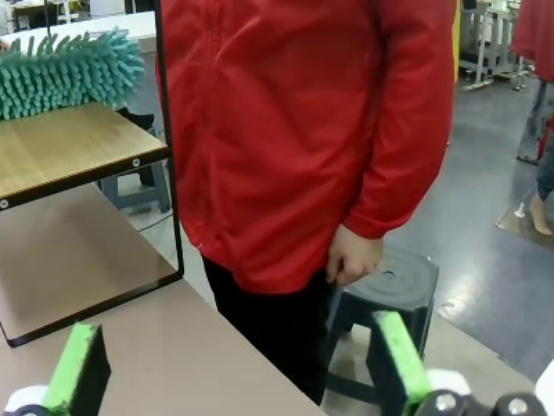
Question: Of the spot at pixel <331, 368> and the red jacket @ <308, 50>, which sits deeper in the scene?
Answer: the spot at pixel <331, 368>

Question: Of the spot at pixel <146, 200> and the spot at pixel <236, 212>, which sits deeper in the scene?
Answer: the spot at pixel <146, 200>

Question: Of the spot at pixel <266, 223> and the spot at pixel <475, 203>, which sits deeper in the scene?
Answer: the spot at pixel <475, 203>

